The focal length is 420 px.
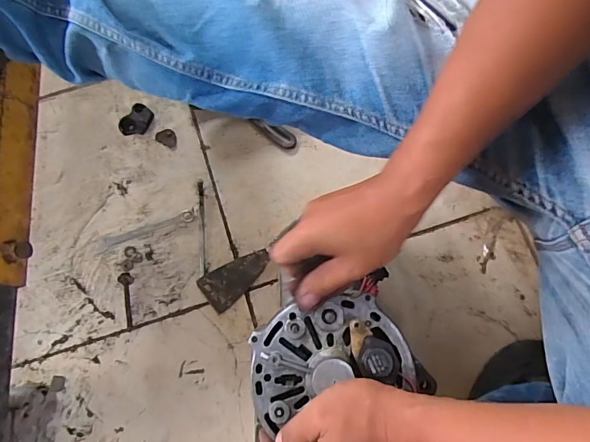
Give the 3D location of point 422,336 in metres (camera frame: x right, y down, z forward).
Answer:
(0.177, 0.161, 0.586)

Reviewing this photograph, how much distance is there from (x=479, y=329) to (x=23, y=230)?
23.86 inches

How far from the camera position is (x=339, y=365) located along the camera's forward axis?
33.4cm

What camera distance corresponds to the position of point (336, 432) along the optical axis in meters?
0.29

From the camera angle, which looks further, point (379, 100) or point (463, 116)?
point (379, 100)

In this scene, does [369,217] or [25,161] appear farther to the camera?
[25,161]

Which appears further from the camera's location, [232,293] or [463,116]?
[232,293]

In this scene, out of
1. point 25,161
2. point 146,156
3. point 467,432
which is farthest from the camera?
point 146,156

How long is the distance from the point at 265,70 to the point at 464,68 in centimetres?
19.1

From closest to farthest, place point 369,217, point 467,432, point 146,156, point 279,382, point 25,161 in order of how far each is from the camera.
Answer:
point 467,432, point 369,217, point 279,382, point 25,161, point 146,156

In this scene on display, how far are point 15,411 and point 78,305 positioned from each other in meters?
0.15

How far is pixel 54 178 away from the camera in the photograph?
64.3 cm

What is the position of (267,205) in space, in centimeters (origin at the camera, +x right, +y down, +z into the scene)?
(-4.2, -2.3, 63.2)

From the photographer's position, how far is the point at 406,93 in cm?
34.9

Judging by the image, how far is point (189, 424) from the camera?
0.57 metres

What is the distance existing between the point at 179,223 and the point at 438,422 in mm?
460

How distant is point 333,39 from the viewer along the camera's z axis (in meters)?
0.36

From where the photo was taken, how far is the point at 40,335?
1.942 feet

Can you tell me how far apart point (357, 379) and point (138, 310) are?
1.275 feet

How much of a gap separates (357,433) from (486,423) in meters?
0.09

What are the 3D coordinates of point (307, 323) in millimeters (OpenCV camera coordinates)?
(11, 87, 358)

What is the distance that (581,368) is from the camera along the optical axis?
0.960ft

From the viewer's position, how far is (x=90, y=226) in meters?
0.63
